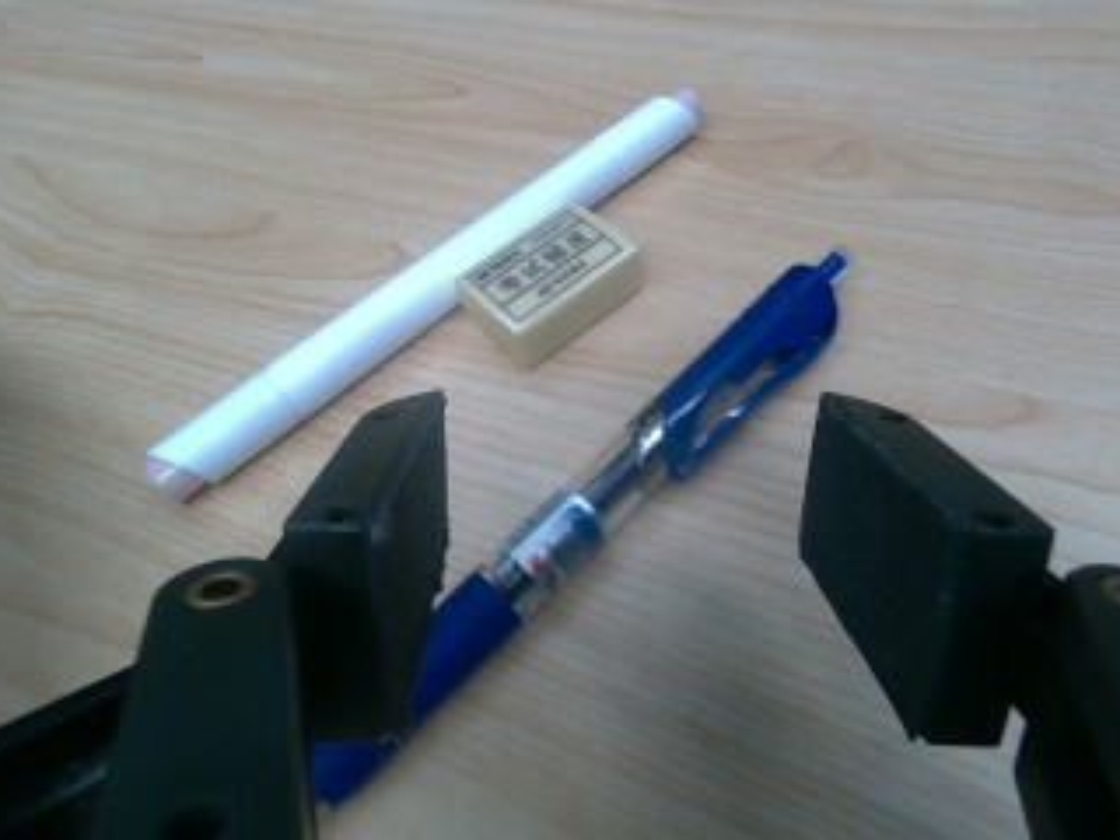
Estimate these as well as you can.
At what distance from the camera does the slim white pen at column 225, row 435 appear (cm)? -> 14.5 centimeters
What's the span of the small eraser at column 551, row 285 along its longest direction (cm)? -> 3.3 centimeters
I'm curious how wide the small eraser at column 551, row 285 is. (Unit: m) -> 0.023 meters
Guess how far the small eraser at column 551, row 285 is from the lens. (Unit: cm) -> 15.1 centimeters
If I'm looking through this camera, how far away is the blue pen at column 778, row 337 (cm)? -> 13.9 centimeters
